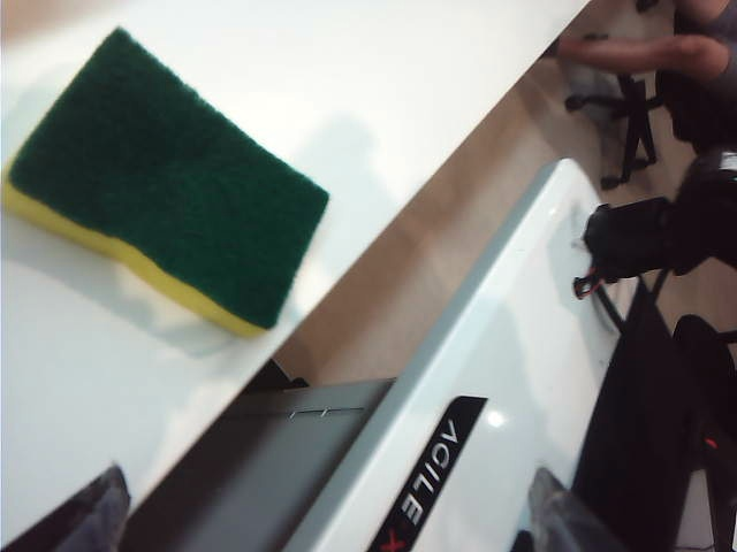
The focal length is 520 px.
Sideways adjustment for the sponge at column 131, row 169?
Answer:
left: 7.6 centimeters
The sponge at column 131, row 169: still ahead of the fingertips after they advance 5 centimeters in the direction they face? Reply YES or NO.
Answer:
YES
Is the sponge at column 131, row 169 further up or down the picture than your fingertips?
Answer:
up
